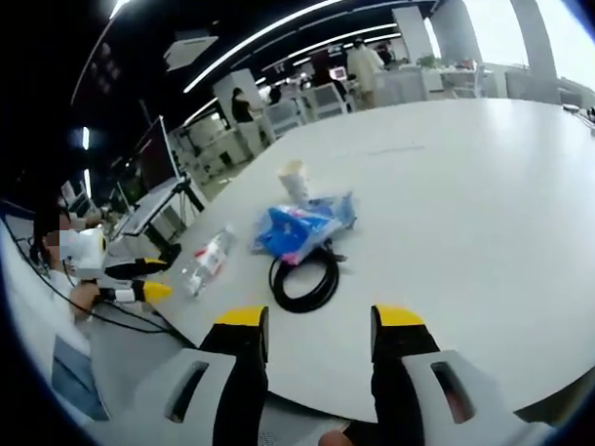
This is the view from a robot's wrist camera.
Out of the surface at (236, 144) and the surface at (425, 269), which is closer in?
the surface at (425, 269)

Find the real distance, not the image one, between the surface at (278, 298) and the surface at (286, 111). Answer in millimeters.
3052 mm

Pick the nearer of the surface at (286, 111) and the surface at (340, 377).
the surface at (340, 377)

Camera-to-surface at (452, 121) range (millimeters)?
496 mm

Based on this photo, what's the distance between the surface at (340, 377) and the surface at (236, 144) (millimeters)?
4571 mm

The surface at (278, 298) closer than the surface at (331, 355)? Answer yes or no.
no

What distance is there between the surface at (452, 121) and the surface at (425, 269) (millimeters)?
612 mm

